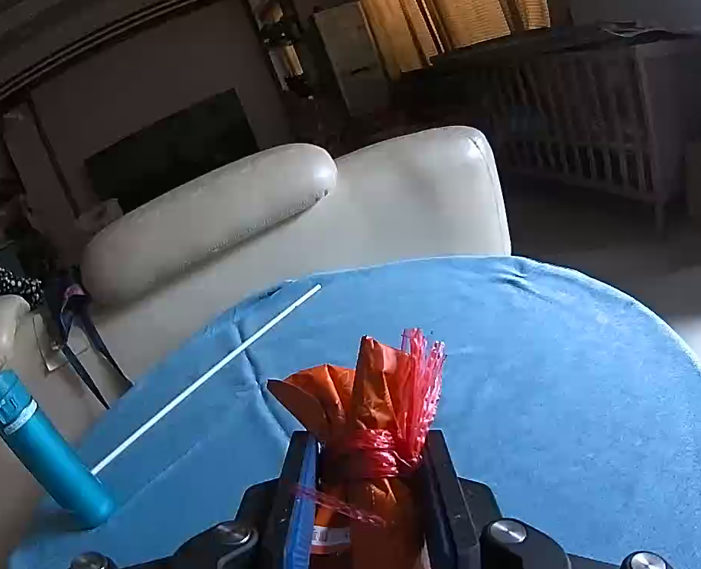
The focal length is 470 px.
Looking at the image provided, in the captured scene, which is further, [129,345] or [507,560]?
[129,345]

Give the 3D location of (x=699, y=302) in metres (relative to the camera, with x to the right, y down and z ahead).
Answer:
(1.202, 0.033, 1.291)

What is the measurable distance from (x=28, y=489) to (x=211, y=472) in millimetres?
703

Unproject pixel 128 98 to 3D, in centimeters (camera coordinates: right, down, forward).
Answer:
(-223.2, -191.8, 409.2)

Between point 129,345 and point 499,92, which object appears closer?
point 129,345

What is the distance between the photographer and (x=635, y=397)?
1.259 feet

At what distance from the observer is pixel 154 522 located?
0.447 metres

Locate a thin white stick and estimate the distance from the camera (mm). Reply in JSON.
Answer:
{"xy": [205, 376], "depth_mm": 706}

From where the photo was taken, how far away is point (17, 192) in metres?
3.628

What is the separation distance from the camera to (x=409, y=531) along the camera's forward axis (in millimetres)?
97

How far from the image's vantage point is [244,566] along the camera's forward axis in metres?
0.072

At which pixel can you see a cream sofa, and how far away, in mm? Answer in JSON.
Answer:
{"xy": [287, 228], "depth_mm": 880}

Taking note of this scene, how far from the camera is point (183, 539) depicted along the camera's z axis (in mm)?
413

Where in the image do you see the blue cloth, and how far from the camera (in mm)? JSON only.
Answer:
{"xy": [554, 396], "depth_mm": 431}

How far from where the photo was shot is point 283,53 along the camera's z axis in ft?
14.826

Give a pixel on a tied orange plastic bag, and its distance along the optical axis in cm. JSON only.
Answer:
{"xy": [371, 457], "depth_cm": 10.8}

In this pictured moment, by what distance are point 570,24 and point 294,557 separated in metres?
3.068

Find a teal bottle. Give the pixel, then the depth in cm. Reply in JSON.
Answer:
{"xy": [38, 450], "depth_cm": 42.2}

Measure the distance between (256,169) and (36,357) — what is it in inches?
22.80

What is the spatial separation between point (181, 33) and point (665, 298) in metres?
4.742

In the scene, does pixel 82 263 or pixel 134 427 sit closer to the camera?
pixel 134 427

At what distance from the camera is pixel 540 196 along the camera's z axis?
2533 millimetres
